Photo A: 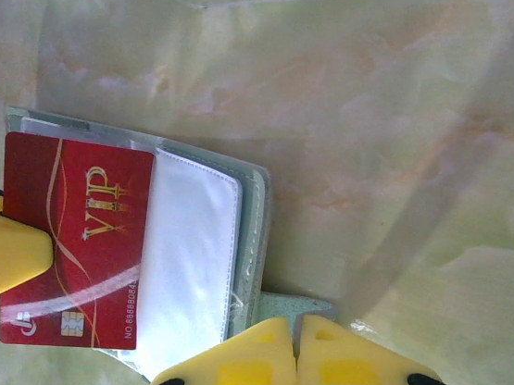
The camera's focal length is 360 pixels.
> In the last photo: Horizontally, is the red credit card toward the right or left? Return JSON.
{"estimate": "left"}
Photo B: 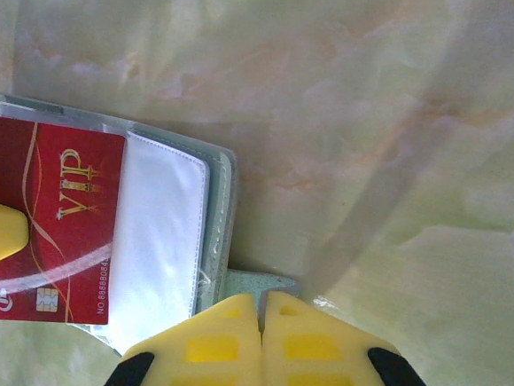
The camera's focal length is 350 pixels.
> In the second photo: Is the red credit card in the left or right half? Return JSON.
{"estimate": "left"}
